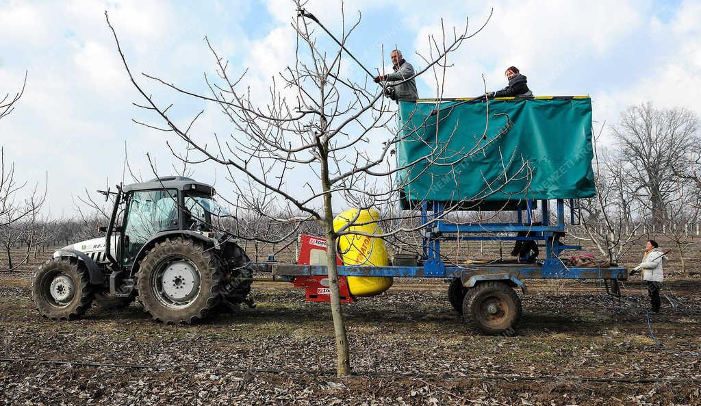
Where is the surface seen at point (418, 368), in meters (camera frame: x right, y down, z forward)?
(0.76, 1.86, 5.26)

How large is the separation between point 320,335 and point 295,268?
109 cm

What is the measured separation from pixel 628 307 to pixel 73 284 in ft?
34.2

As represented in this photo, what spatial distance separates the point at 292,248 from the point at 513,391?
1427 cm

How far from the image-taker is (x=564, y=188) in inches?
257

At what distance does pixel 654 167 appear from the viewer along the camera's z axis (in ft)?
133

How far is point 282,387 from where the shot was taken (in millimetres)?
4480

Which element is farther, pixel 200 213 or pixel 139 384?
pixel 200 213

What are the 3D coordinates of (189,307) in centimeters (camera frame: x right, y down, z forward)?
(-260, 169, 759)

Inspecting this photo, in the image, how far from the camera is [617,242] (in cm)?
990

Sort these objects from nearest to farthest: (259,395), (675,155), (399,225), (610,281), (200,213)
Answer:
1. (259,395)
2. (399,225)
3. (200,213)
4. (610,281)
5. (675,155)

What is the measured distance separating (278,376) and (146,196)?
15.7 feet

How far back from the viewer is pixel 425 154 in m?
6.66

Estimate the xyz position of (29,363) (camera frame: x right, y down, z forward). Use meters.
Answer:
(-3.63, 1.81, 5.30)

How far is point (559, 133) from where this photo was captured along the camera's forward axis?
6.59 metres

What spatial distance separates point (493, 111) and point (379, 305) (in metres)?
4.78

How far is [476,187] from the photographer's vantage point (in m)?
6.63

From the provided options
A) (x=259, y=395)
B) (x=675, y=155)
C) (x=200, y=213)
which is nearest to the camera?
(x=259, y=395)

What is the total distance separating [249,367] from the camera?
17.5 feet

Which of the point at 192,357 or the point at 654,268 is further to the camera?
the point at 654,268

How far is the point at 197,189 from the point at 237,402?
4603mm

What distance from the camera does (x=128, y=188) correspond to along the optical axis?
8.11 meters
